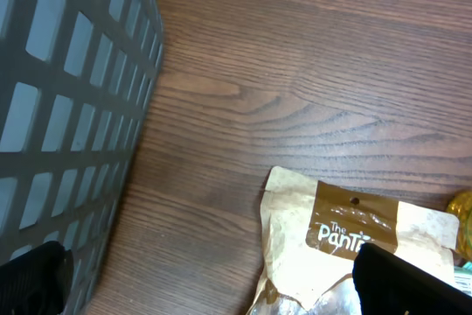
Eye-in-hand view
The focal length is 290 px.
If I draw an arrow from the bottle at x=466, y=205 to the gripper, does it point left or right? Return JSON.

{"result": "left"}

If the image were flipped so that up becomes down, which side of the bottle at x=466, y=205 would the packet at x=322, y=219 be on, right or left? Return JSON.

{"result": "left"}

